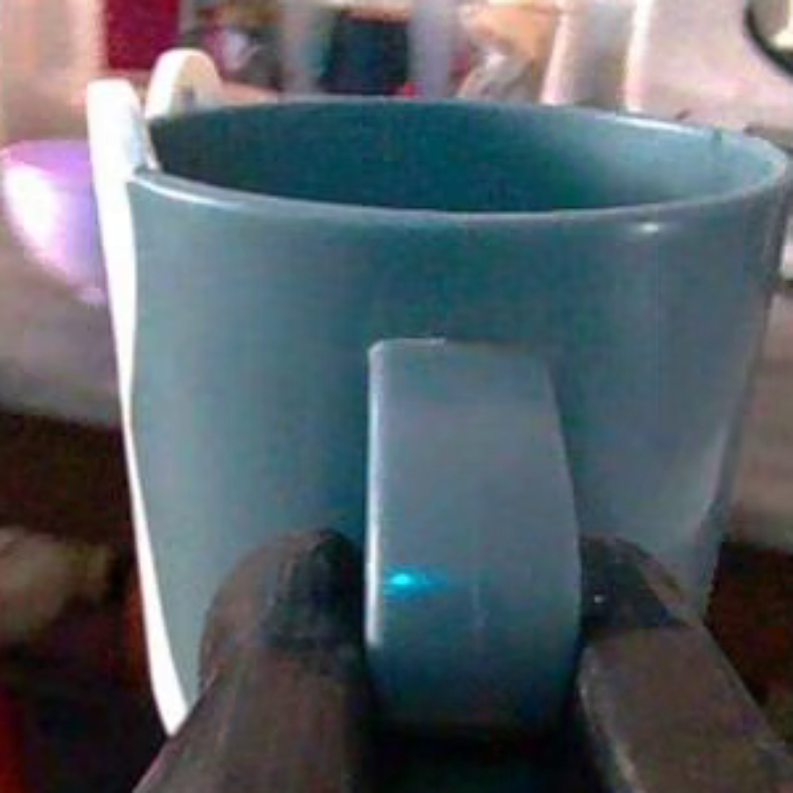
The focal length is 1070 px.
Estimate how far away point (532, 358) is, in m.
0.094
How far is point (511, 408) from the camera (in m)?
0.087
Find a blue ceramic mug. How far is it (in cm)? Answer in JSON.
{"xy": [588, 244], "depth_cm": 9.7}
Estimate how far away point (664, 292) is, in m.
0.103
